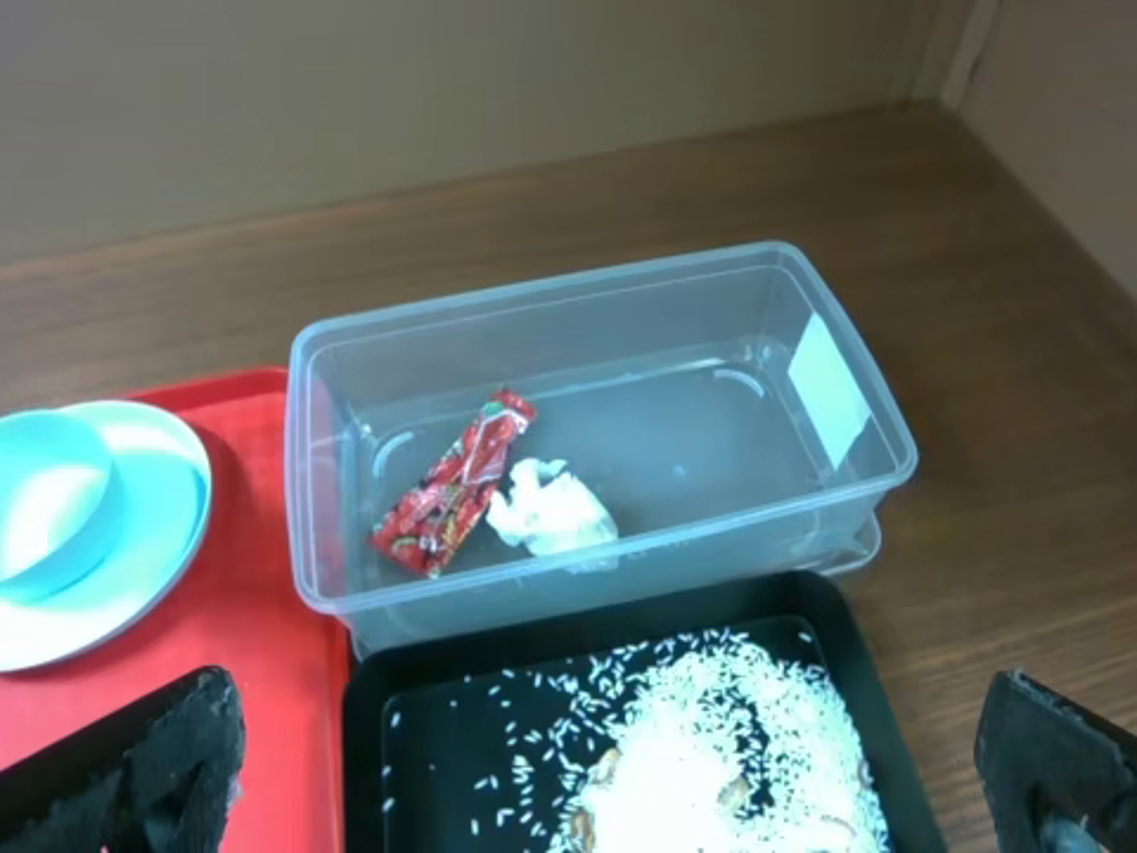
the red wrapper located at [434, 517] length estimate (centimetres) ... 12.9
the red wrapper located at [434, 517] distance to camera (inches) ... 18.2
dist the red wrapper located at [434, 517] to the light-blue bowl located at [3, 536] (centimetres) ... 27.4
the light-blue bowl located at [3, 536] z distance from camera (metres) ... 0.475
